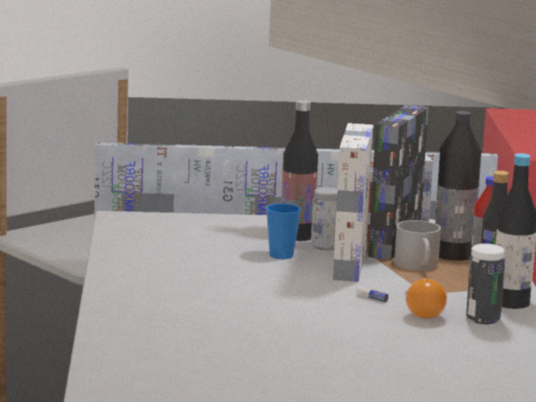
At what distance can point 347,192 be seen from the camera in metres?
3.753

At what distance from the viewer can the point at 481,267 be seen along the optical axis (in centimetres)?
355.2

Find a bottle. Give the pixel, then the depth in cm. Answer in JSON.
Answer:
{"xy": [457, 189], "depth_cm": 392.1}

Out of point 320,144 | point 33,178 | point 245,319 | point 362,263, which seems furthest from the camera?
point 320,144

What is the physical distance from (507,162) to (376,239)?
1.150m

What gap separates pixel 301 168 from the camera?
157.82 inches

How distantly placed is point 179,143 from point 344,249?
3869 millimetres

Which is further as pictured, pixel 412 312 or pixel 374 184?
pixel 374 184

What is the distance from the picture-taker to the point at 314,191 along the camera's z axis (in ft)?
13.258

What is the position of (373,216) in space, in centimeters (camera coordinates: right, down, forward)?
(22.2, 3.2, 393.7)

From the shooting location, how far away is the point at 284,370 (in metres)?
3.311

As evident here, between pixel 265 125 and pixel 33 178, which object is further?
pixel 265 125

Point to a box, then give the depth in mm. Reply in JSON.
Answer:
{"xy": [353, 202], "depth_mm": 3757}

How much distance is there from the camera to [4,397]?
4900 mm

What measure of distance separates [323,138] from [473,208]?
3850 millimetres

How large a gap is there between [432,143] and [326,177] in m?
3.449

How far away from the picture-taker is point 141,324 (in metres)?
3.510

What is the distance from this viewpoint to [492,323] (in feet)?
11.773

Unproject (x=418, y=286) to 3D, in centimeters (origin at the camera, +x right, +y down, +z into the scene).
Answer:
(28.7, 16.4, 357.9)
